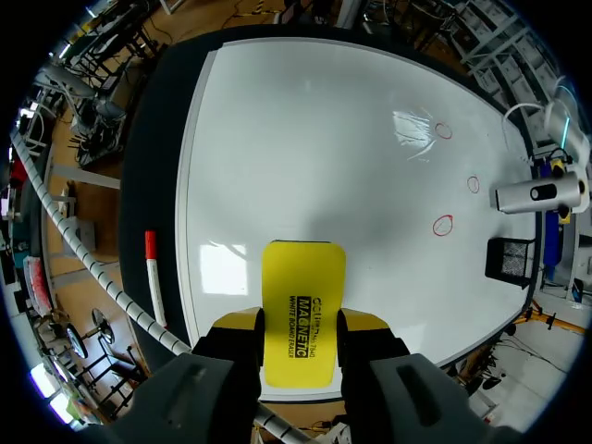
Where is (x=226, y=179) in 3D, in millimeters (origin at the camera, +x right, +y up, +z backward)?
(-86, 53, -208)

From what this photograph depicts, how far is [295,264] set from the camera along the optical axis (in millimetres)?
101

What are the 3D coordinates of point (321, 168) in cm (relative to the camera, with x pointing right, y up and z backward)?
(2.3, 6.6, -21.4)

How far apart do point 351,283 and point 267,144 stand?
18.9 cm

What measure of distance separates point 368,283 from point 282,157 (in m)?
0.179

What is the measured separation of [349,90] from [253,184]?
0.185 meters

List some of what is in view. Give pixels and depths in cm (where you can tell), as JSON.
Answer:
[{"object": "eraser", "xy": [302, 314], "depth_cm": 9.9}, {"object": "probe", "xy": [541, 191]}, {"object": "black mesh holder", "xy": [506, 261]}]

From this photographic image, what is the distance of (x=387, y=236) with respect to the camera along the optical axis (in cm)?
22.0

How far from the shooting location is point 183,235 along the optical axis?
205 mm

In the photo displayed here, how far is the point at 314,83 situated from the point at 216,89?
0.450ft

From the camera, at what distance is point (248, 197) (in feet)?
0.689

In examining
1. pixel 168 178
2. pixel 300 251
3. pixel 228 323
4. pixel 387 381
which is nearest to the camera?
pixel 387 381

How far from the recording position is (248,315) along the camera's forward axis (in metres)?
0.089

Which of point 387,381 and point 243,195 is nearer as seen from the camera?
point 387,381

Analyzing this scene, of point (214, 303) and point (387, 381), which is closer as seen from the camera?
point (387, 381)

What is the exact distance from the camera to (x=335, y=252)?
10.2 centimetres

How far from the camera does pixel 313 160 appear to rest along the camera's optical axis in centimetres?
21.4

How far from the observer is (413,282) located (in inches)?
8.77
